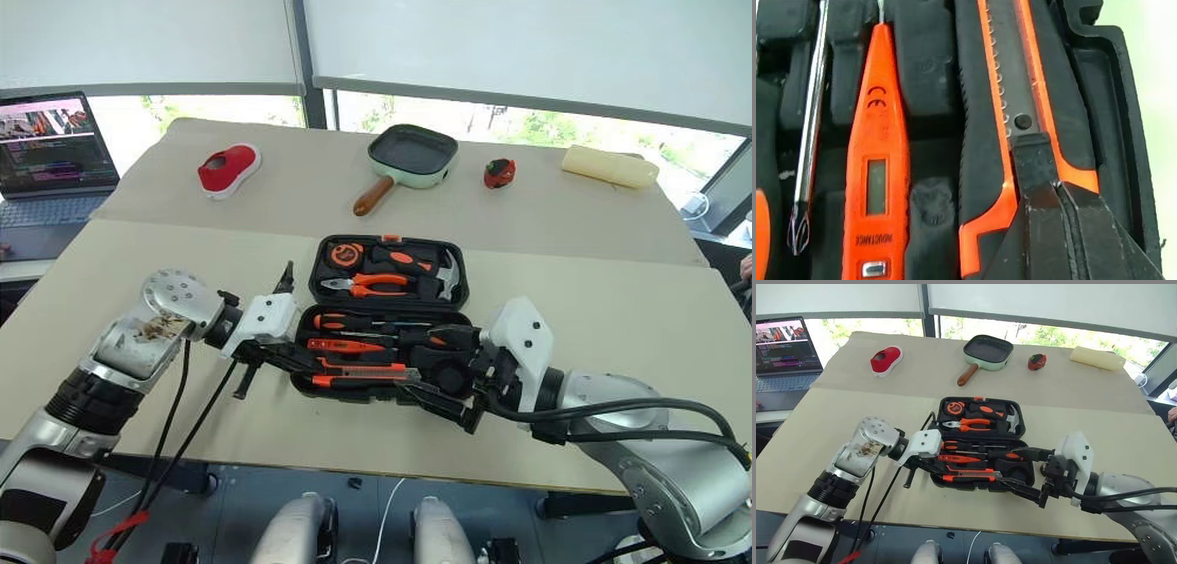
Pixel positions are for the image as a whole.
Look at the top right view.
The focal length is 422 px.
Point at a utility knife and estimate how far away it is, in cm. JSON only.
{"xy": [1003, 110], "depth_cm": 12.1}
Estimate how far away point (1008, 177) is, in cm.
11.0
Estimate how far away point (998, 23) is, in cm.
13.4
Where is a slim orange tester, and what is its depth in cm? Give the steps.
Pixel: (873, 207)
Endpoints: (846, 175), (909, 175)
Size in pixels = 909 - 846 = 63 px
Physical size ≈ 1.7 cm
Depth = focal length * physical size / size in pixels = 422 * 1.7 / 63 = 11.4 cm
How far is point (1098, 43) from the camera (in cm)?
13.7
